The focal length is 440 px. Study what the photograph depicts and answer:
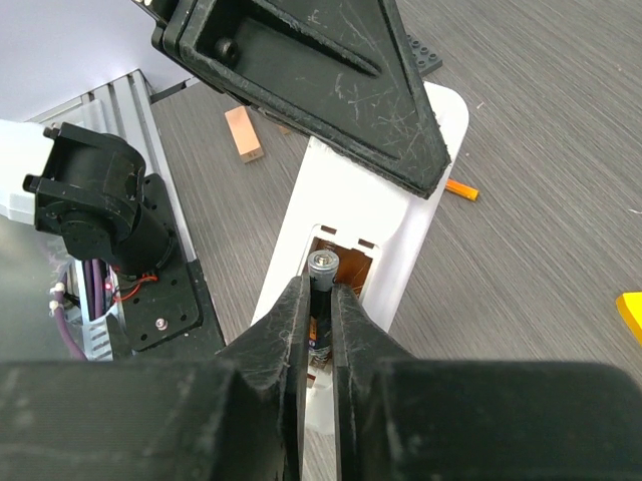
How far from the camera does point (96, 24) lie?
55.2 cm

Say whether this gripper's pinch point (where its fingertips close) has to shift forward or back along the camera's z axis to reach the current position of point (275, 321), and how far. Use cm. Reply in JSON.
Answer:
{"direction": "back", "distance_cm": 4.6}

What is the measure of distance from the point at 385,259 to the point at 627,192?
1.125ft

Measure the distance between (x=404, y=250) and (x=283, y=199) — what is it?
0.317 m

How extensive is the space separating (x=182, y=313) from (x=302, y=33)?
327mm

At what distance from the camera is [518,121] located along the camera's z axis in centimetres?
43.5

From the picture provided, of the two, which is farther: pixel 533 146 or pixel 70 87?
pixel 70 87

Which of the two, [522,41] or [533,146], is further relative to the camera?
[522,41]

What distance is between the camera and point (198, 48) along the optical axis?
0.120m

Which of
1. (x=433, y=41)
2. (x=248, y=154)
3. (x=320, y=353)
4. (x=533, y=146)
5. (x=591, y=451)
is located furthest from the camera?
(x=433, y=41)

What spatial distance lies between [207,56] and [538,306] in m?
0.320

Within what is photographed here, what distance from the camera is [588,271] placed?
348mm

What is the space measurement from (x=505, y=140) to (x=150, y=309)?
38.1 centimetres

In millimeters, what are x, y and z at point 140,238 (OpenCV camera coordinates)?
(-160, -1, 388)

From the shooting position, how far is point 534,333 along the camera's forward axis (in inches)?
13.15

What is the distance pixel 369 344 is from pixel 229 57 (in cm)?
9.2

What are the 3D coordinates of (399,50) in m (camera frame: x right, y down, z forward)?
(0.023, -0.054, 0.124)

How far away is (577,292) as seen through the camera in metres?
0.342

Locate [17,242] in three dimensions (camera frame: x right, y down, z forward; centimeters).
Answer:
(-35.0, 0.2, 50.2)

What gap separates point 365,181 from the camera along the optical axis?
0.139 meters

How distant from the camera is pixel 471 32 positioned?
0.513 metres

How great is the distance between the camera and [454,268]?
37.4 centimetres

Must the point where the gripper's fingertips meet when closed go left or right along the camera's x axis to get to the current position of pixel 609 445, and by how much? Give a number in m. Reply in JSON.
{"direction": "right", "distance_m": 0.021}

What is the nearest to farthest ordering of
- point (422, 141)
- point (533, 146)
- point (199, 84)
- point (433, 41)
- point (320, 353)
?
point (422, 141), point (320, 353), point (533, 146), point (433, 41), point (199, 84)

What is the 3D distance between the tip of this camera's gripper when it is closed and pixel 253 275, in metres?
0.274

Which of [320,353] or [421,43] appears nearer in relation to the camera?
[320,353]

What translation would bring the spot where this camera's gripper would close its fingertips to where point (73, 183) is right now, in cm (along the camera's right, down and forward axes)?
(-18.2, -5.9, 17.2)
